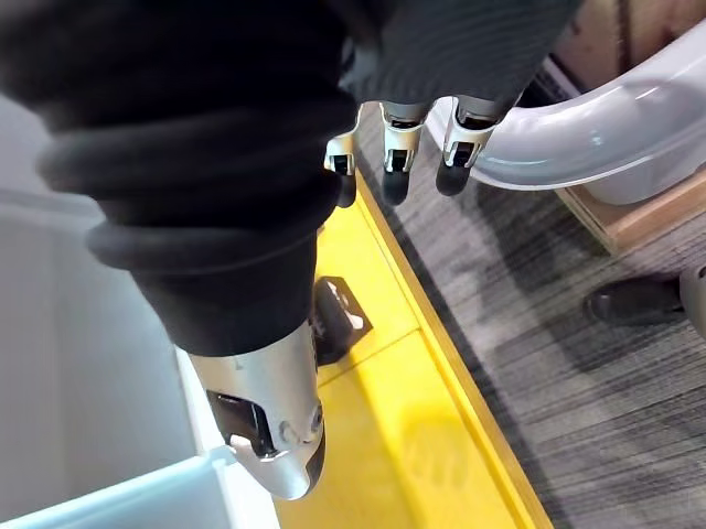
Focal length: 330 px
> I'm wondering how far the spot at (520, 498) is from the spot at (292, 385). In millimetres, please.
459 mm
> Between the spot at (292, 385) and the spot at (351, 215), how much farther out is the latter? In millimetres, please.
474 mm
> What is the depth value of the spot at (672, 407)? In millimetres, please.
447 mm
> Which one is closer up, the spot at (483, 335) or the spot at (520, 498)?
the spot at (520, 498)
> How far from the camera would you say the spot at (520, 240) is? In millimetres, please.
583 mm
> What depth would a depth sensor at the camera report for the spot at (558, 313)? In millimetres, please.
540 mm
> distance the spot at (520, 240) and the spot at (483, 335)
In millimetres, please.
182 mm
